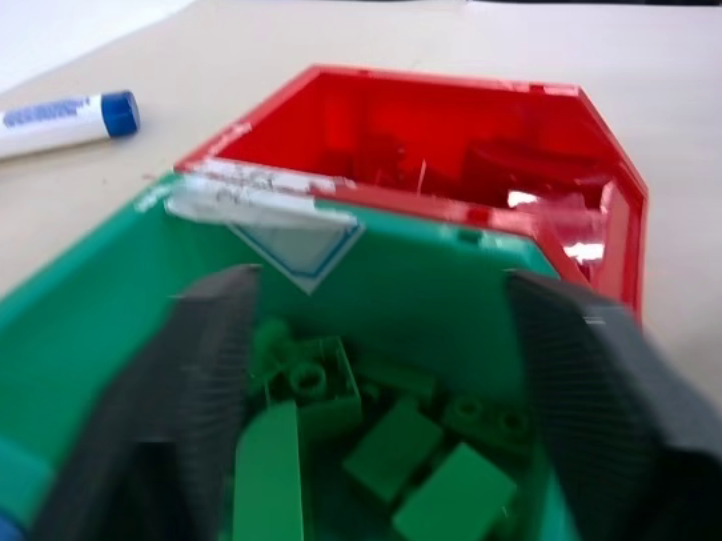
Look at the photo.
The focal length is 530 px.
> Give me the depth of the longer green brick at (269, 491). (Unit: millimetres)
About 149 mm
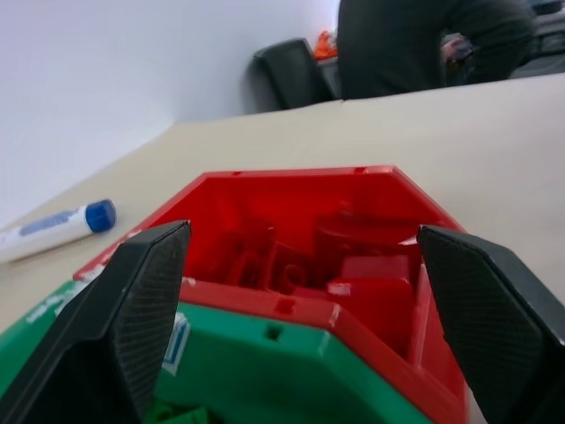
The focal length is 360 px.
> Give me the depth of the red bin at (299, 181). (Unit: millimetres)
About 239 mm
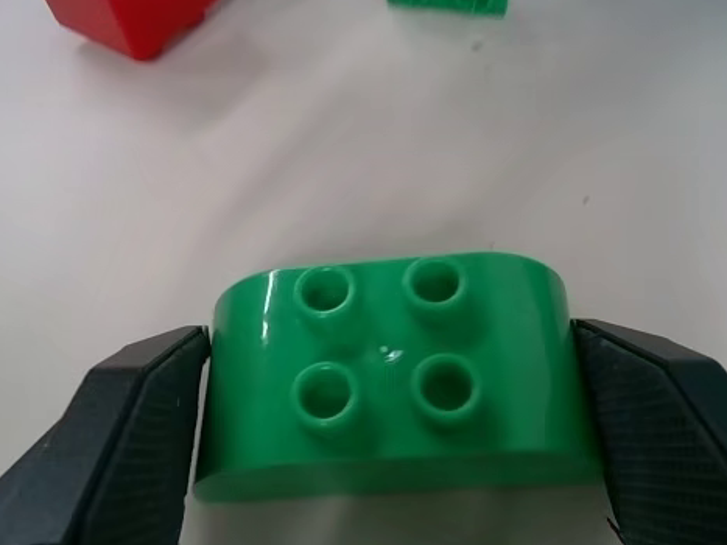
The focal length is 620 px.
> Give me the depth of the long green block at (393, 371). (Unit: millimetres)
About 85 mm
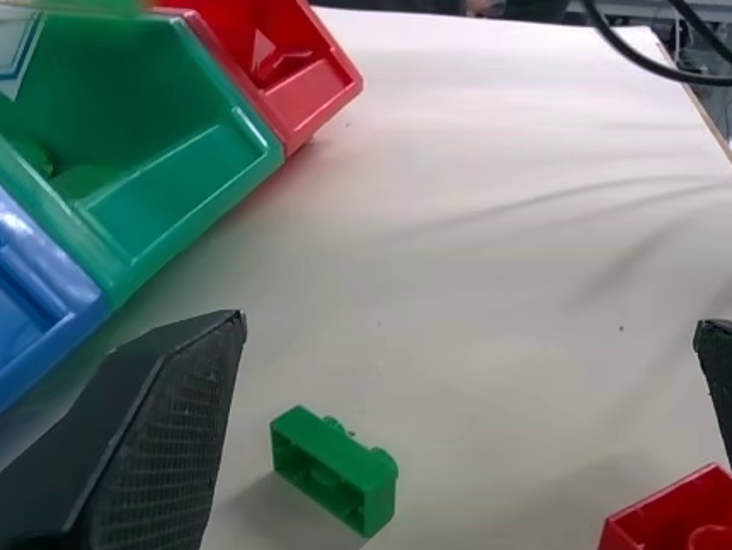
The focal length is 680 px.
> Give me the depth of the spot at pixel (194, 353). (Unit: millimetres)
About 83 mm
